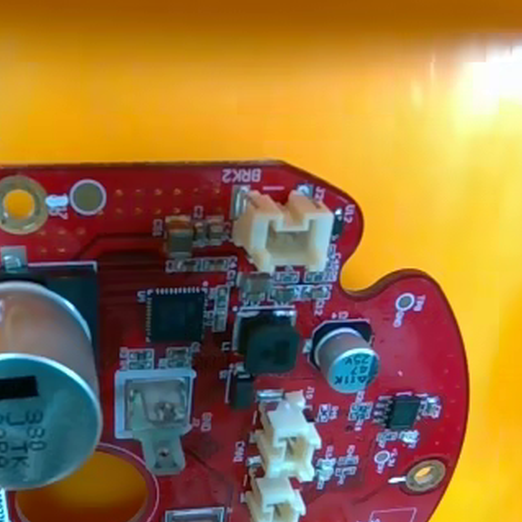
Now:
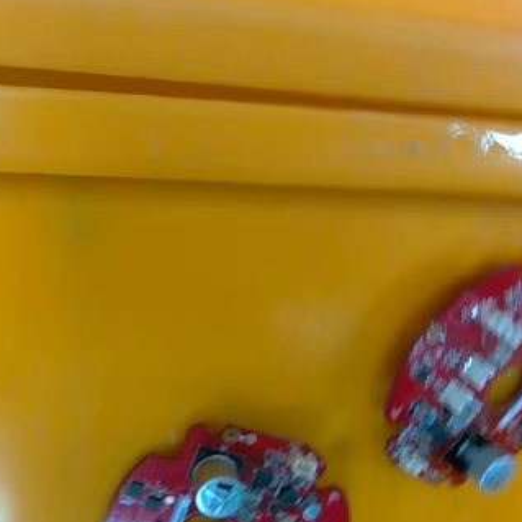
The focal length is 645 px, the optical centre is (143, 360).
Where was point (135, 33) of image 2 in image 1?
out of view
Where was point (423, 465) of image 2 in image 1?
out of view
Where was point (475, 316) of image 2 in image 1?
out of view
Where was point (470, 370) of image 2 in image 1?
out of view
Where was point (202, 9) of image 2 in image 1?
out of view
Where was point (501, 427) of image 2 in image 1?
out of view
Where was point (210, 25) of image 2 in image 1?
out of view
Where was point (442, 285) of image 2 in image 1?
out of view
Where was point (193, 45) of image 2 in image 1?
out of view
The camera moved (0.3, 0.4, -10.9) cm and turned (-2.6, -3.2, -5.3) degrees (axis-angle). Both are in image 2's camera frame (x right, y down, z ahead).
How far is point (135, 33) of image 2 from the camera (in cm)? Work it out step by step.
Match in image 1: out of view, so can't triangulate
Estimated depth ~ 11.4 cm
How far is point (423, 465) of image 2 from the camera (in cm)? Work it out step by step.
Match in image 1: out of view, so can't triangulate
Estimated depth ~ 23.0 cm
